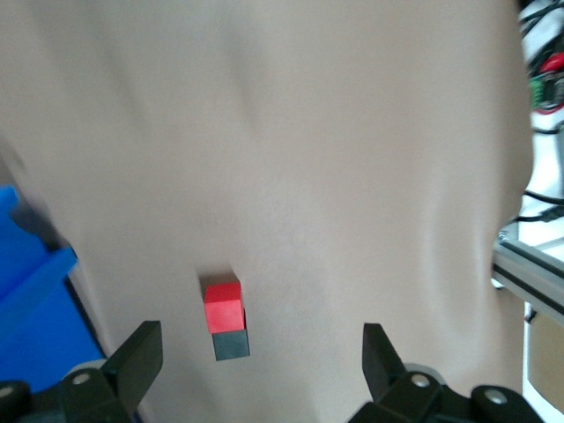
If the blue bin located at (46, 338) stays put, which way does the red cube located at (224, 299) go to reach it, right or left?

left

Is the red cube located at (224, 299) less than 1.5 centimetres wide? True or false?

false

